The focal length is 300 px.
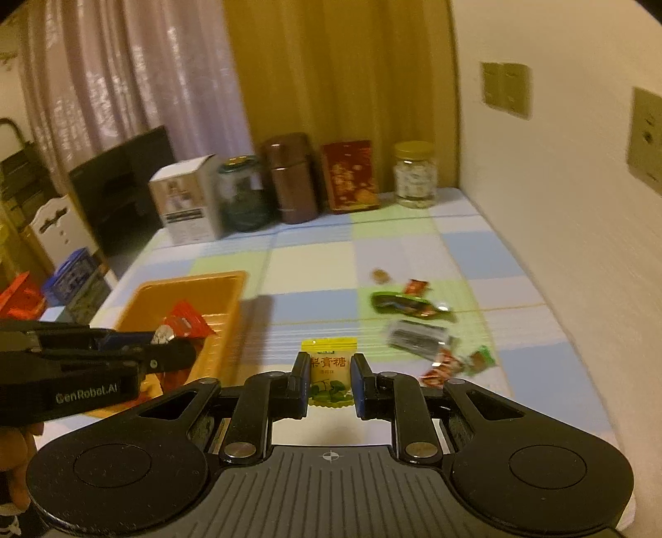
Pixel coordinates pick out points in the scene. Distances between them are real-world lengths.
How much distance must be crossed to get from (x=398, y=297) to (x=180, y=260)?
503 mm

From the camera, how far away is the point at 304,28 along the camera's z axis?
50.3 cm

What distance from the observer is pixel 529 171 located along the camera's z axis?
1.288 ft

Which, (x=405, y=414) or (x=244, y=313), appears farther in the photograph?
(x=244, y=313)

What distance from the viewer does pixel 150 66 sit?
1.132 m

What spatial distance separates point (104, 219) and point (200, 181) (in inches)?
22.78

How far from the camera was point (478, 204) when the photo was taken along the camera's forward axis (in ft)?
2.067

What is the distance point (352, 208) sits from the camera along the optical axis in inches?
27.08

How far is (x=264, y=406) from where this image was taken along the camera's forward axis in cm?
7.5

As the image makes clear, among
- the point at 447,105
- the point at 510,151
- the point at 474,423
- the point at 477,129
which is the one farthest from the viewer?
the point at 447,105

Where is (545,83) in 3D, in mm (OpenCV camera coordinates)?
(298, -280, 278)

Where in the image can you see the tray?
(182, 290)

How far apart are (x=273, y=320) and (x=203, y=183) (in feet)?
1.229

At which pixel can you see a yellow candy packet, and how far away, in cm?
(329, 371), 13.4 cm

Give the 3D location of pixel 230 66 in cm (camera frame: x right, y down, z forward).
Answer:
(-48.6, -108.1, 117.9)

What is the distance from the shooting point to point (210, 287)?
47.4 cm

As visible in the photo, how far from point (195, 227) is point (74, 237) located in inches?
43.54

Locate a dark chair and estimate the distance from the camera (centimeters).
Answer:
[124, 186], 79.2 centimeters

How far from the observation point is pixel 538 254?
0.413m
